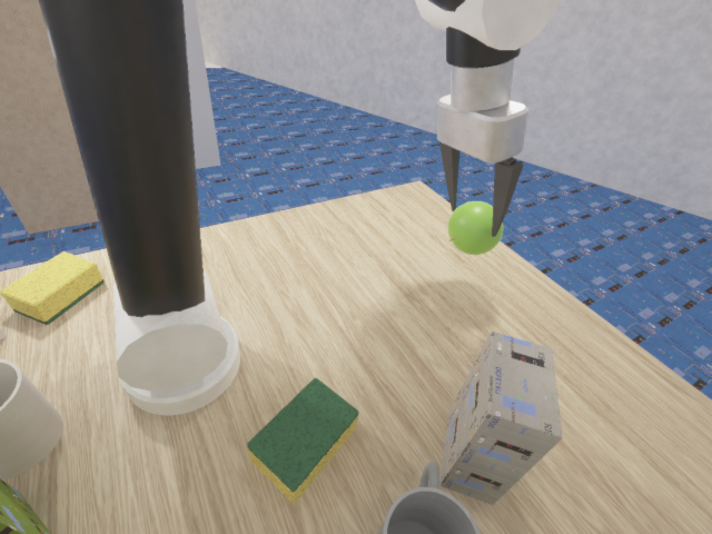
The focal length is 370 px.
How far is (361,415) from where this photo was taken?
1.473ft

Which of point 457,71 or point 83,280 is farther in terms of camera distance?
point 83,280

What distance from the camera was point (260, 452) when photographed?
36.8 centimetres

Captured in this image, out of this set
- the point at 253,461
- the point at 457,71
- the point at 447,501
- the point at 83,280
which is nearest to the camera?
the point at 447,501

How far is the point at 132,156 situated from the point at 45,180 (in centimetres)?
182.5

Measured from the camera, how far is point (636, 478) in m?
0.424

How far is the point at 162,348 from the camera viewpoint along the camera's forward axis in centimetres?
36.3

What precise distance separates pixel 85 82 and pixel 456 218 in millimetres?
459

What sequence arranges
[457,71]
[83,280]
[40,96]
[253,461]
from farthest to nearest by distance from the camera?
[40,96]
[83,280]
[457,71]
[253,461]

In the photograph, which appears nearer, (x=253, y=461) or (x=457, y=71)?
(x=253, y=461)

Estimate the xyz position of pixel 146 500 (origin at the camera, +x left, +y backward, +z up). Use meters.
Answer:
(0.206, -0.362, -0.229)

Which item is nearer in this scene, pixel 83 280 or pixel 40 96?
pixel 83 280

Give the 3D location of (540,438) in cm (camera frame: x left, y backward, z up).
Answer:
(-14.7, -29.3, -13.7)

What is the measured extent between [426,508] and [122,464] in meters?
0.312

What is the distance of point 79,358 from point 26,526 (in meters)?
0.224

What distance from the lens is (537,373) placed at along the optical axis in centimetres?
32.7

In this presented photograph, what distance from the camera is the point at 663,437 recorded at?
466 mm

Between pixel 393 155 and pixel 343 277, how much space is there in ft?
7.551

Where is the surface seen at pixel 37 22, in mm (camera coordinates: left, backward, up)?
(1131, -1306, 866)

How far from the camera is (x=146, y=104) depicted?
9.61 inches

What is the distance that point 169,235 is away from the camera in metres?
0.310

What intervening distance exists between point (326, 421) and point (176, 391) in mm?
172

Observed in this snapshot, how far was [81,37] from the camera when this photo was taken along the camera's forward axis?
21.4 centimetres
